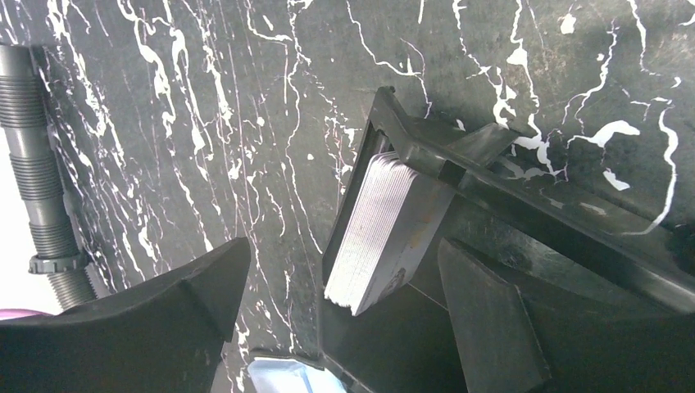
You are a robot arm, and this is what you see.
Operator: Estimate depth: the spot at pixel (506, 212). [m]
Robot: 0.110 meters
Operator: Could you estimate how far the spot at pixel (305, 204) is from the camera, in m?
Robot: 0.254 meters
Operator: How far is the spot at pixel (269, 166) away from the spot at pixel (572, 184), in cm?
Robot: 19.1 centimeters
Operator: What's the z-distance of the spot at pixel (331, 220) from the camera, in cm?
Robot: 24.5 centimeters
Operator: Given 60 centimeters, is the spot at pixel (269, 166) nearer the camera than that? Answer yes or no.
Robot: yes
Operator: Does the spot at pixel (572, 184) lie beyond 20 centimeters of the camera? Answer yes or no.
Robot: no
